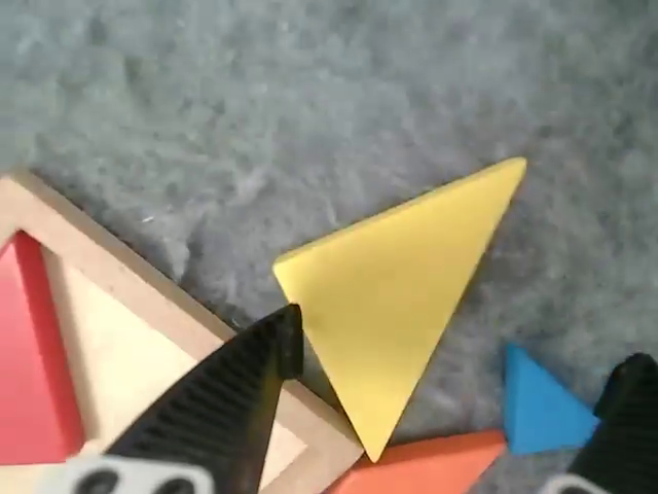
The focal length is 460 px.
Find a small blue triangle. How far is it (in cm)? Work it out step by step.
Location: (540, 413)
Endpoints: (507, 438), (557, 381)
Size in the image = √((557 − 507)² + (438 − 381)²) = 76 px
True size ≈ 2.4 cm
Distance = focal length × true size / size in the image = 460 × 2.4 / 76 = 14.5 cm
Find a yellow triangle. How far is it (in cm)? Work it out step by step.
Location: (401, 289)
Endpoints: (312, 241), (452, 312)
Size in the image = √((452 − 312)² + (312 − 241)²) = 157 px
True size ≈ 4.4 cm
Distance = focal length × true size / size in the image = 460 × 4.4 / 157 = 12.9 cm
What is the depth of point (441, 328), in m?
0.131
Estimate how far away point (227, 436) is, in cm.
8.4
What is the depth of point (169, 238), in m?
0.130
